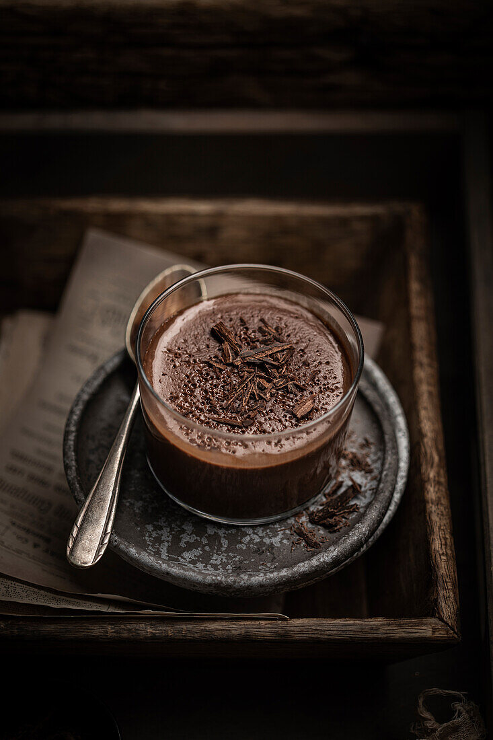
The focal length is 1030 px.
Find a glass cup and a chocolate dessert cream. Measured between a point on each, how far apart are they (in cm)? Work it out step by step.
Glass cup: at (233, 456), depth ≈ 36.5 cm
Chocolate dessert cream: at (245, 406), depth ≈ 37.8 cm
Difference across the image ≈ 1.8 cm
Depth difference = 37.8 − 36.5 = 1.3 cm
Distance = √(difference across the image² + depth difference²) = √(1.8² + 1.3²) = 2.2 cm
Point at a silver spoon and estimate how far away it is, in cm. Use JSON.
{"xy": [111, 471], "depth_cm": 39.7}
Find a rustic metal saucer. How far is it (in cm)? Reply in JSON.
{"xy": [223, 544], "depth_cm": 39.2}
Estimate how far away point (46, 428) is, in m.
0.467
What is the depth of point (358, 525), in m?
0.397
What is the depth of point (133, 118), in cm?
56.0
